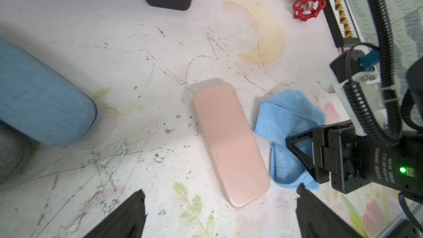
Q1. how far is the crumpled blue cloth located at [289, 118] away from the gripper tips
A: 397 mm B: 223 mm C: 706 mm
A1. B: 223 mm

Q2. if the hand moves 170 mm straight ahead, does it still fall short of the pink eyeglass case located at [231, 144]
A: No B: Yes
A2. A: No

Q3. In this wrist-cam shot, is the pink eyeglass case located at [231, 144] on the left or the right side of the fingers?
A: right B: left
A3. A: right

